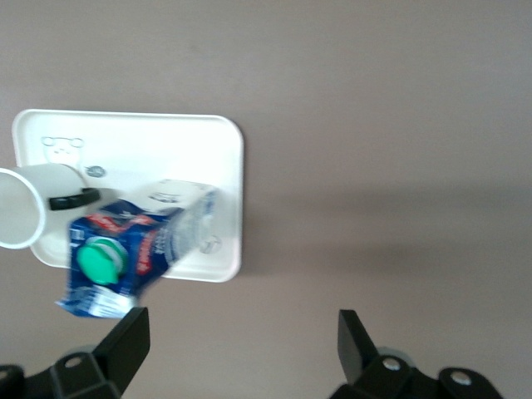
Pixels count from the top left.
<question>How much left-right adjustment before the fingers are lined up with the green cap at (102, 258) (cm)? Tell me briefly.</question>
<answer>Something like 11.0 centimeters to the left.</answer>
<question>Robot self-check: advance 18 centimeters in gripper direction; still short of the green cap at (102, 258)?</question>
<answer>no</answer>
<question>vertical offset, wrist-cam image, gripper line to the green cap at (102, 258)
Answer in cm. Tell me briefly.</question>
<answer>Estimate: 0.9 centimeters up.</answer>
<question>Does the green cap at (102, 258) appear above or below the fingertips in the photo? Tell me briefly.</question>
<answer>In the photo, the green cap at (102, 258) is above the fingertips.</answer>
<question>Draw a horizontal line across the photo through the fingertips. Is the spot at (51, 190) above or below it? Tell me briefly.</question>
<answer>In the photo, the spot at (51, 190) is above the fingertips.</answer>
